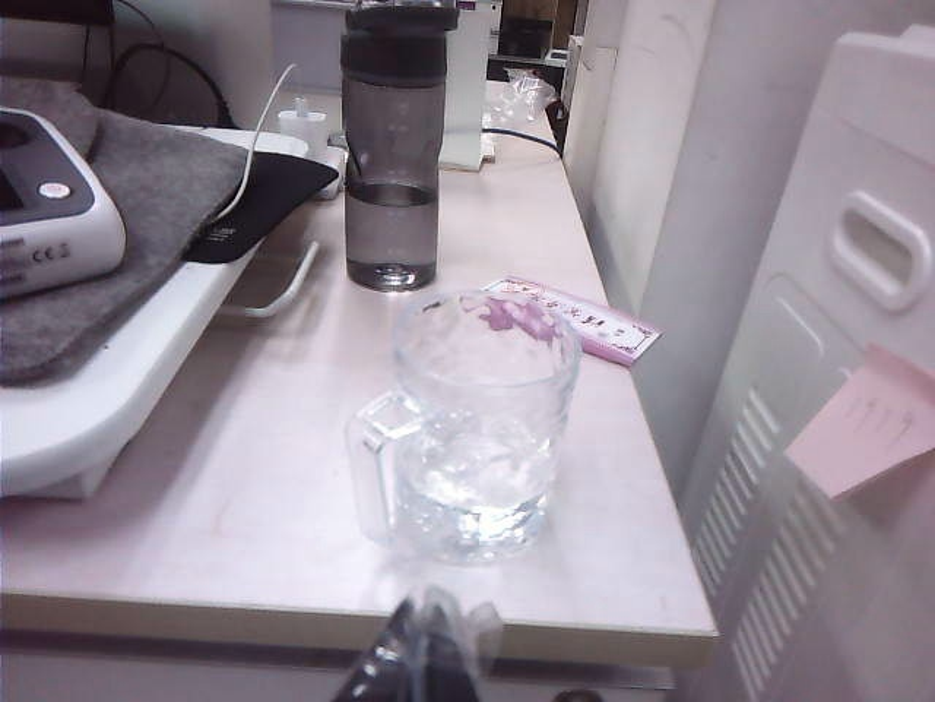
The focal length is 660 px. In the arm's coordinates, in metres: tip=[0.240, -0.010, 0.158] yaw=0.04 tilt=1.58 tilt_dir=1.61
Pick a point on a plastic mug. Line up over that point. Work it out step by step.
Plastic mug: at (471, 426)
Where the gripper would land: below the picture
Offset right in the picture ≈ 0.004 m
Offset up in the picture ≈ 0.143 m
Picture right, in the arm's axes = (cos(yaw), sin(yaw)) = (cos(0.04), sin(0.04)) = (0.999, 0.040)
Picture up, in the arm's axes = (-sin(yaw), cos(yaw)) = (-0.040, 0.999)
Move = offset right · picture right + offset up · picture up = 0.004 · (0.999, 0.040) + 0.143 · (-0.040, 0.999) = (-0.002, 0.143) m
Goal = tip + move = (0.240, -0.010) + (-0.002, 0.143) = (0.238, 0.133) m
Length of the move = √((-0.002)² + 0.143²) = 0.143 m
Lined up to begin with (within 0.02 m)? 0.143 ≥ 0.02, so no
